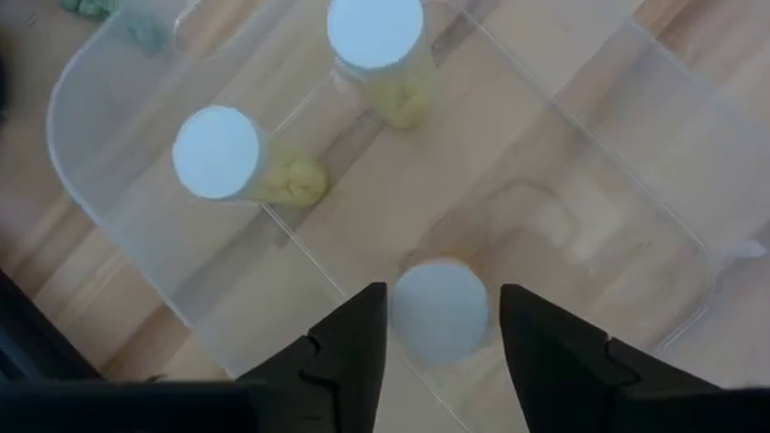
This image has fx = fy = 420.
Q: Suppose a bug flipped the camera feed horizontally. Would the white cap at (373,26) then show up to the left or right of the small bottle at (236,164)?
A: left
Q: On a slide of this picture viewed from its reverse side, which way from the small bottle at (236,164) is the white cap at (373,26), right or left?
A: left
